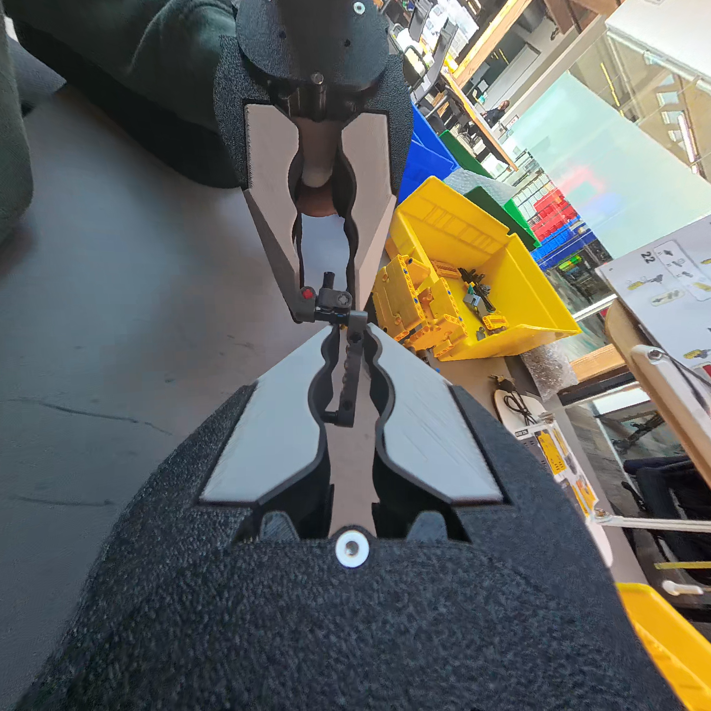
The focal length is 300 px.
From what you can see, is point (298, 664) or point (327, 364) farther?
point (327, 364)

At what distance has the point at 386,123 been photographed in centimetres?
14.9

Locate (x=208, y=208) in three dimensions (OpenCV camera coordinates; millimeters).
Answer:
(-124, -124, 251)

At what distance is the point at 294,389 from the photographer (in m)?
0.093

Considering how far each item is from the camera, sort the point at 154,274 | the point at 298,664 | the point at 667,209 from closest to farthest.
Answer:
the point at 298,664
the point at 154,274
the point at 667,209

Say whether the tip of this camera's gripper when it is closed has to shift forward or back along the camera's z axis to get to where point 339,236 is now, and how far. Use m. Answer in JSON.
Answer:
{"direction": "forward", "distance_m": 0.209}

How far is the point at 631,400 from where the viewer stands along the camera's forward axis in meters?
3.044

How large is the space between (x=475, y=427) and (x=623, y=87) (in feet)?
20.946

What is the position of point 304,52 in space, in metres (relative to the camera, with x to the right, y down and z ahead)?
(-0.024, -0.142, 0.140)

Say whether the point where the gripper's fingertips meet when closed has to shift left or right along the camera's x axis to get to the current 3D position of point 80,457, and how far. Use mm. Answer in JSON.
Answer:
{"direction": "left", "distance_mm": 122}

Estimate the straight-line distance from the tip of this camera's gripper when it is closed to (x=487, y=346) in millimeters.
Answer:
251

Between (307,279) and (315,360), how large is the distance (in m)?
0.197

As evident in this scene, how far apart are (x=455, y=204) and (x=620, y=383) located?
188.7 centimetres

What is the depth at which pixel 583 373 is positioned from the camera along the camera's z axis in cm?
224.9

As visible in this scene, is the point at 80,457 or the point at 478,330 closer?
the point at 80,457

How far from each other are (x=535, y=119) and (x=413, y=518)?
6.800 metres

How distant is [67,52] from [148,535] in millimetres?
349

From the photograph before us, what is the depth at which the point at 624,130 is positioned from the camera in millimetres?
3777

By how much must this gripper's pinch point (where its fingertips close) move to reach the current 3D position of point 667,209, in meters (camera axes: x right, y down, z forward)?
(3.410, -1.586, 3.108)

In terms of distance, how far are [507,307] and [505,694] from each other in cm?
59.1

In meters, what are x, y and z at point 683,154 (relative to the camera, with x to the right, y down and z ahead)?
(3.719, -2.277, 3.387)

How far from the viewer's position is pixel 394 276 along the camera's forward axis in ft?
0.853

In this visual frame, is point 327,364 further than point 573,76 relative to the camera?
No

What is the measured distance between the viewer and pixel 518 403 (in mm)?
417

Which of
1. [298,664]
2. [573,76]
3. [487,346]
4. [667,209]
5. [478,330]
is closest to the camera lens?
[298,664]

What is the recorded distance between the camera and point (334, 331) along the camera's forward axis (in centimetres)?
12.6

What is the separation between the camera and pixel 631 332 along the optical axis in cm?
31.6
